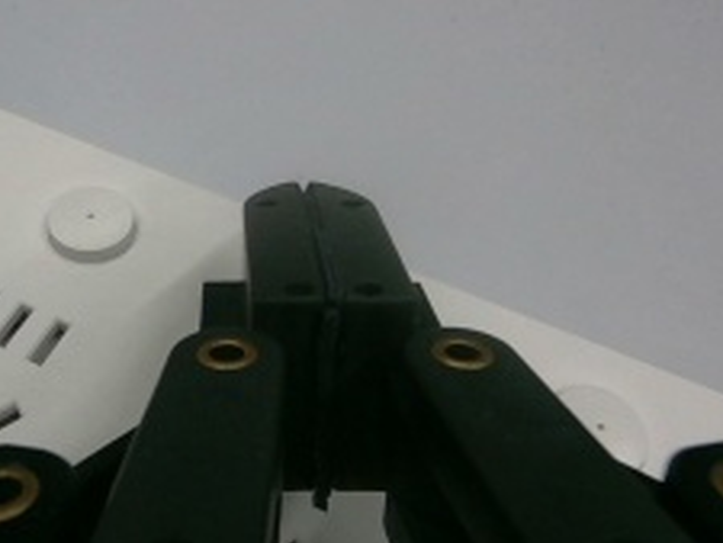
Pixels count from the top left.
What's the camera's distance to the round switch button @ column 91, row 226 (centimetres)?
10.9
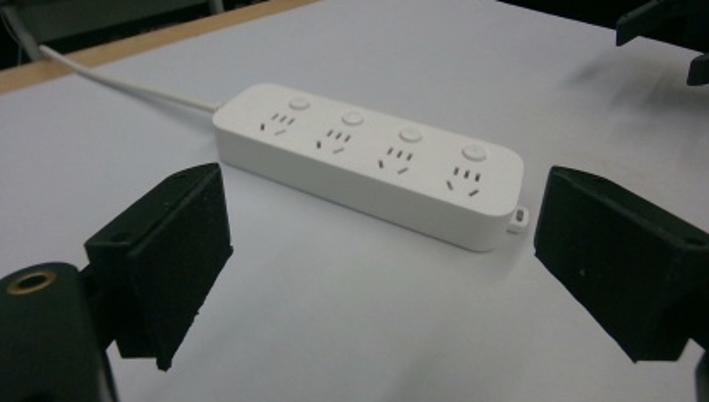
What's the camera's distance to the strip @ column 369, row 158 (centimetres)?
23.0
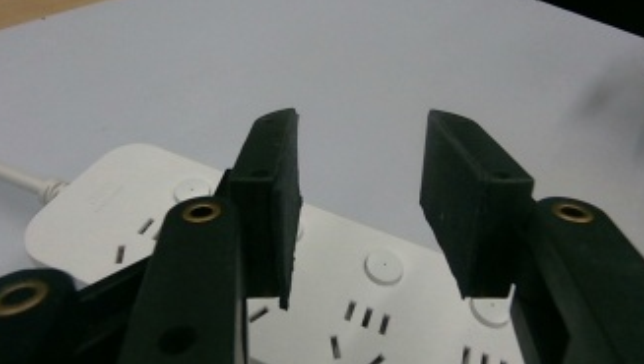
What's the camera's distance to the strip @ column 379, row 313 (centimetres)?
15.6
